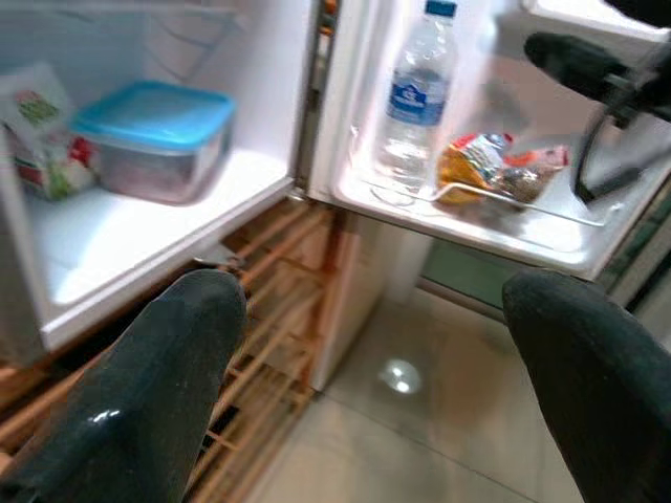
distance from camera to the snack packet near (493, 169) (centimetres) = 50
the door shelf near (493, 225) camera range (centimetres) = 55
measured distance the spot at pixel (504, 296) to the spot at pixel (514, 114) (centimetres) = 48
which nearer the spot at pixel (514, 114) or the spot at pixel (178, 466) = spot at pixel (178, 466)
range to the spot at pixel (412, 95) (centimetres) = 46
spatial distance the door shelf near (493, 225) to the snack packet near (493, 169) (centimetres) = 8
the spot at pixel (91, 125) depth value (centimetres) = 42
the spot at pixel (504, 296) range from camera (centimetres) = 10
